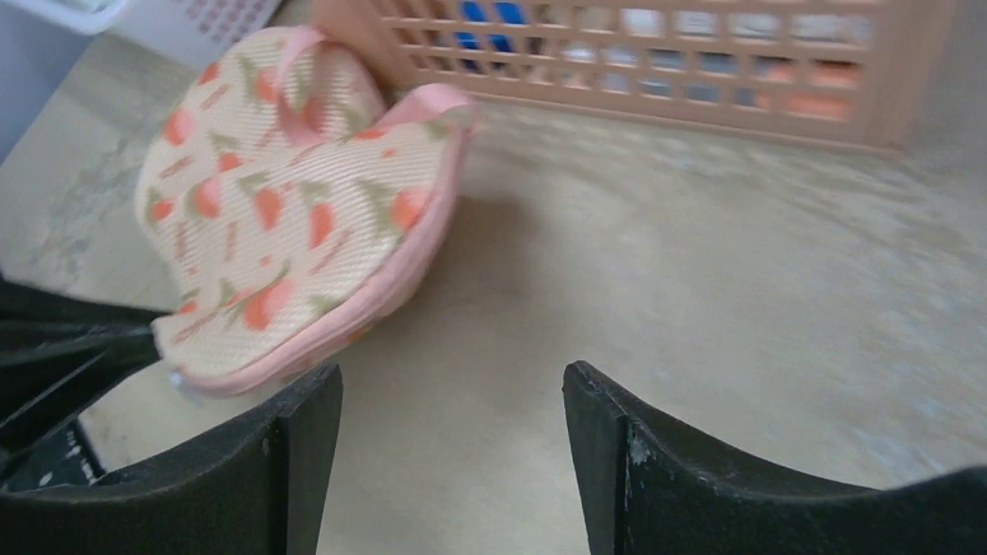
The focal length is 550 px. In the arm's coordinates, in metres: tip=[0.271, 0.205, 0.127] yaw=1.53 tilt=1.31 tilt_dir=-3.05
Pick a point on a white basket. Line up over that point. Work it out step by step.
White basket: pixel (186, 28)
Where the gripper would land: (566, 434)
Error right in the image ≈ -0.228 m
Error up in the image ≈ 0.288 m
Image right, in the arm's axes = (cos(yaw), sin(yaw)) = (cos(1.53), sin(1.53)) = (0.041, 0.999)
Image up, in the arm's axes = (-sin(yaw), cos(yaw)) = (-0.999, 0.041)
Move = error right × image right + error up × image up = -0.228 × (0.041, 0.999) + 0.288 × (-0.999, 0.041) = (-0.297, -0.216) m
Goal = tip + move = (0.271, 0.205) + (-0.297, -0.216) = (-0.026, -0.011) m
Distance to move = √((-0.297)² + (-0.216)²) = 0.367 m
Lined up to begin with (within 0.02 m)? 0.367 ≥ 0.02, so no
